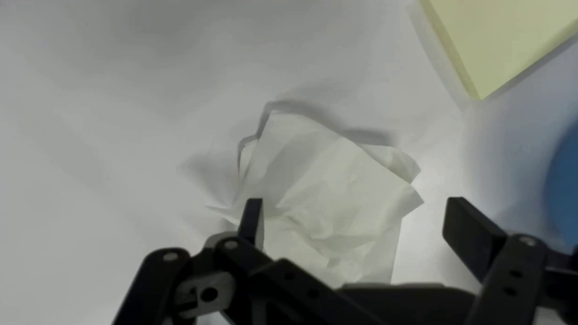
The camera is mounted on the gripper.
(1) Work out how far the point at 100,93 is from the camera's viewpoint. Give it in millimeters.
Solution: Around 213 millimeters.
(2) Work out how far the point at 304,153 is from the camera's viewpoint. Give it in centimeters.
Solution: 23.5 centimeters from the camera.
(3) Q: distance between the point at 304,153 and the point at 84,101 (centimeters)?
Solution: Just about 14.4 centimeters.
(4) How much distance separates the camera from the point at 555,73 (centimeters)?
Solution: Depth: 23.3 centimeters.
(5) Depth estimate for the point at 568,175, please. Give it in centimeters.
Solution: 24.5 centimeters or so.
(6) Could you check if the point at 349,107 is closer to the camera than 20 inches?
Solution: yes
